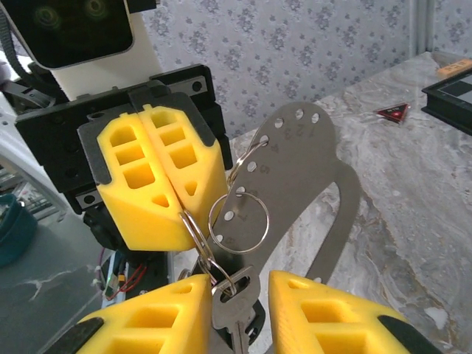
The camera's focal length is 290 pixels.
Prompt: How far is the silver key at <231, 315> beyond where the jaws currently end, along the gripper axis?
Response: 9 millimetres.

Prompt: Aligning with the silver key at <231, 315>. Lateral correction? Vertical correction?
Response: 3 millimetres to the left, then 24 millimetres down.

